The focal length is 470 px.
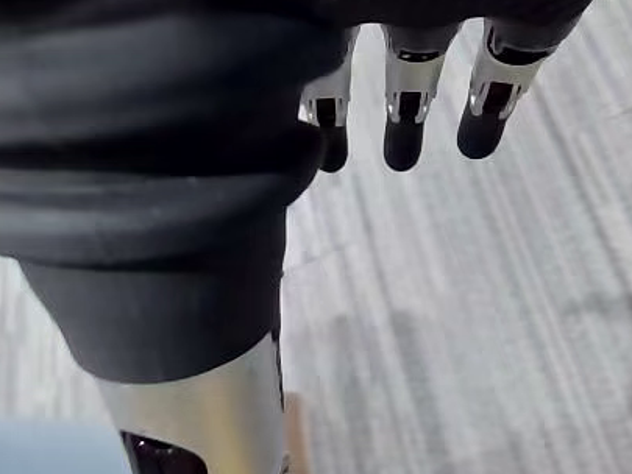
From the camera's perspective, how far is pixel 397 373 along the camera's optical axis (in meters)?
0.65

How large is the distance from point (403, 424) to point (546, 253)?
0.964 feet

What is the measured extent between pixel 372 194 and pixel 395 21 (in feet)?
2.24

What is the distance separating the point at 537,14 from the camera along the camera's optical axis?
78 mm

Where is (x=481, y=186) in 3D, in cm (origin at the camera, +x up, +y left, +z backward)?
(6.9, -22.6, -64.1)

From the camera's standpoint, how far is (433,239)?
666 millimetres

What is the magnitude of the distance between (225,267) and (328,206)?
0.74 m

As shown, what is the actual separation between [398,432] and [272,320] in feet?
2.05

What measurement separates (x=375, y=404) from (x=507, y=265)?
0.27 m

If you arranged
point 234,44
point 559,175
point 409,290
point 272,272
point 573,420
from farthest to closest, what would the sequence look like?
point 409,290, point 559,175, point 573,420, point 272,272, point 234,44

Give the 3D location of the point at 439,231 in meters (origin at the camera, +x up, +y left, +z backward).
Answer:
(0.008, -0.175, -0.664)

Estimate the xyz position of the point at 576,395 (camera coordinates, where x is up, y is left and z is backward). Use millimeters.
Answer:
(-179, -295, -514)

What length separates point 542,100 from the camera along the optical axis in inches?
24.42

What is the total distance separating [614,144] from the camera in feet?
1.83

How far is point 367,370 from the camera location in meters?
0.68

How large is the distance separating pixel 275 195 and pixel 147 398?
0.03 meters

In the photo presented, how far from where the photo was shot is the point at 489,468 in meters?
0.55

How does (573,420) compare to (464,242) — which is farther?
(464,242)

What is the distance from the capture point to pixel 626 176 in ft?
1.77

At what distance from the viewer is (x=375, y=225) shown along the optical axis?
732mm

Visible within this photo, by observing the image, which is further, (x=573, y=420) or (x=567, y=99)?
(x=567, y=99)

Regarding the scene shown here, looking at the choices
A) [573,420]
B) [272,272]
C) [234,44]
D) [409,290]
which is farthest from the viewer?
[409,290]

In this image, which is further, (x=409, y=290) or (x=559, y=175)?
(x=409, y=290)
